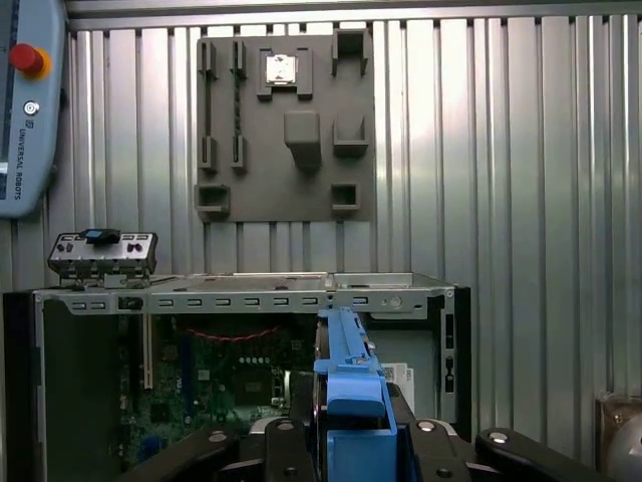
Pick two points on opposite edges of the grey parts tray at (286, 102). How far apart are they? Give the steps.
Real span ≈ 21.4 cm
Opposite edges: (283, 37), (285, 220)
Span in pixels = √((285 - 283)² + (220 - 37)²) = 183 px
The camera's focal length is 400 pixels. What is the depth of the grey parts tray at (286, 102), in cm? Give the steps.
Distance = focal length · real span / span in pixels = 400 · 21.4 / 183 = 46.8 cm
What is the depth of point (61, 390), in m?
0.338
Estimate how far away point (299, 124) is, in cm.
32.6
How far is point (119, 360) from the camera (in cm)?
45.9
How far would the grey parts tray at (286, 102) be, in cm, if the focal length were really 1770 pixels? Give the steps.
Distance = focal length · real span / span in pixels = 1770 · 21.4 / 183 = 207.0 cm
